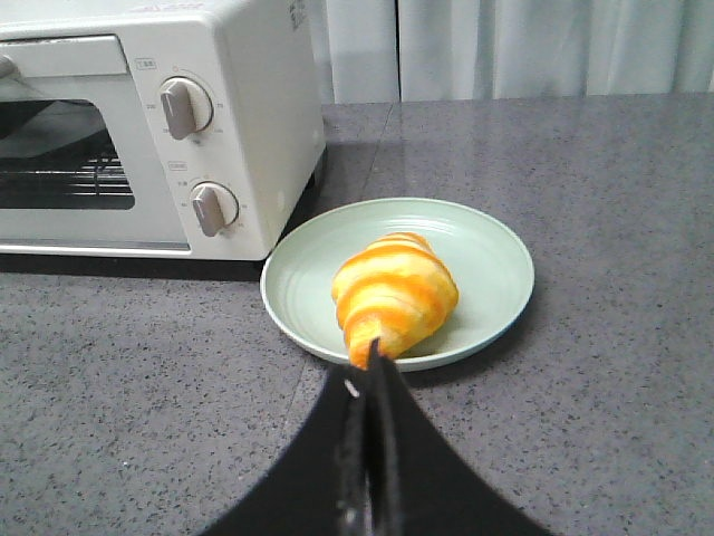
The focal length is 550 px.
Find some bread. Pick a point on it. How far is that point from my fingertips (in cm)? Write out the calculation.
Where the fingertips would meet: pixel (367, 406), depth ≈ 11.7 cm
Bread: pixel (393, 296), depth ≈ 32.7 cm
Forward = object depth − fingertip depth = 32.7 − 11.7 = 21.0 cm
Right of the fingertips ≈ 2.1 cm
Down from the fingertips ≈ -0.7 cm
Straight-line distance = √(forward² + right² + down²) = √(21.0² + 2.1² + (-0.7)²) = 21.1 cm
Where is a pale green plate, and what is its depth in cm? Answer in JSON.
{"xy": [497, 251], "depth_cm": 42.5}
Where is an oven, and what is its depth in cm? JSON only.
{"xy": [146, 124], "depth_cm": 37.1}
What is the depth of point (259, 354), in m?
0.38
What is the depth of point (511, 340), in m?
0.37
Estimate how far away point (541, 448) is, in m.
0.30
